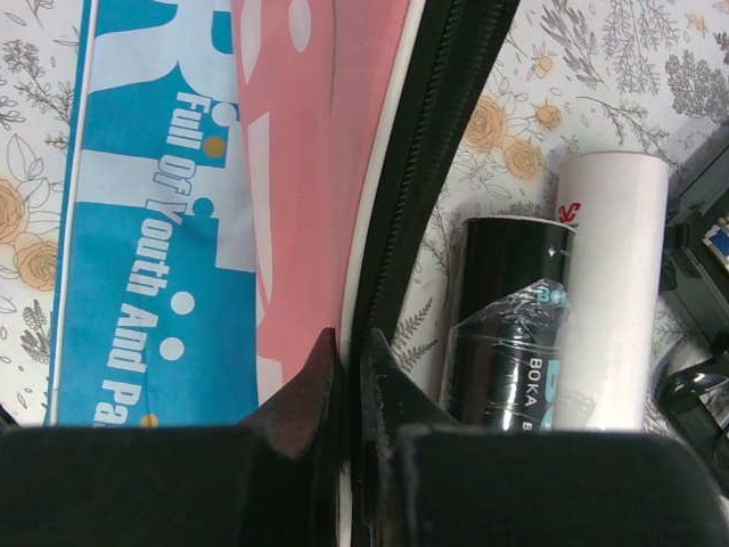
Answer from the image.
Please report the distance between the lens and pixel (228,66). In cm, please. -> 27 cm
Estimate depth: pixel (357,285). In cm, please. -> 12 cm
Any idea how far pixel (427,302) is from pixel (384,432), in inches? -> 10 in
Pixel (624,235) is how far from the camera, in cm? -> 30 cm
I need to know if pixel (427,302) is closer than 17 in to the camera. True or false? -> true
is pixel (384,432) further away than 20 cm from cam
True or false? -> false
